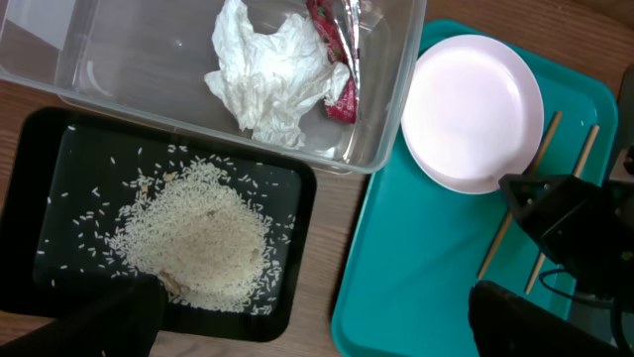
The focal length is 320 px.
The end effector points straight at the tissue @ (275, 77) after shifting 4.3 cm to the left and 2.1 cm up.
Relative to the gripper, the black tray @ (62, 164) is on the left.
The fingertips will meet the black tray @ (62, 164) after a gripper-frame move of 25.6 cm to the left, 5.5 cm down and 22.3 cm forward.
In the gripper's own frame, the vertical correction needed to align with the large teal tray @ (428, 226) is 15.1 cm down.
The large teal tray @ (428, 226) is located 32.6 cm from the end effector's fingertips.
